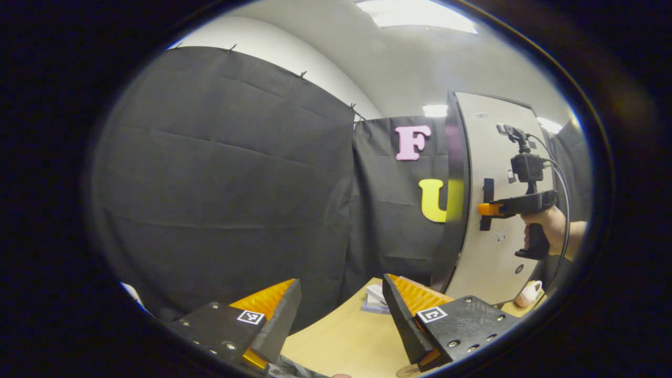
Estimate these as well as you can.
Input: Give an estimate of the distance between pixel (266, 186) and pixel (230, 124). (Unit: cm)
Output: It comes to 38.6 centimetres.
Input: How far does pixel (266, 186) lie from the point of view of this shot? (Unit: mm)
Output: Depth: 766 millimetres.
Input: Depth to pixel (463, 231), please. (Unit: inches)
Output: Close to 13.9 inches.
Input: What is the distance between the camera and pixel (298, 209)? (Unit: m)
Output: Approximately 0.910 metres.
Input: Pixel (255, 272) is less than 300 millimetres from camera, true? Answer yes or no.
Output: no
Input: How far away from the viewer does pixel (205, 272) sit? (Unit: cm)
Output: I'd estimate 48.6 centimetres.
